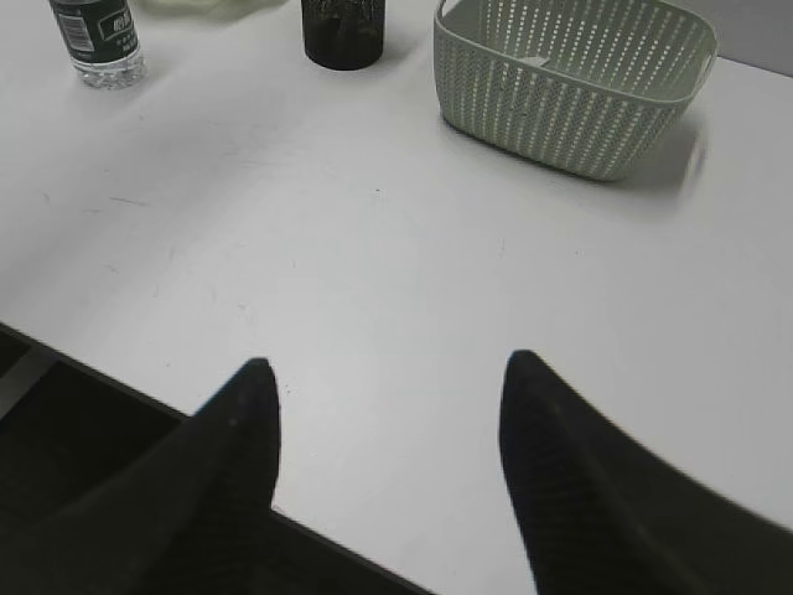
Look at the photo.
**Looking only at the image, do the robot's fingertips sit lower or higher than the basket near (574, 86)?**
lower

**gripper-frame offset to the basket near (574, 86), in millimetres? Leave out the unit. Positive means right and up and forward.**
[133, 16, 341]

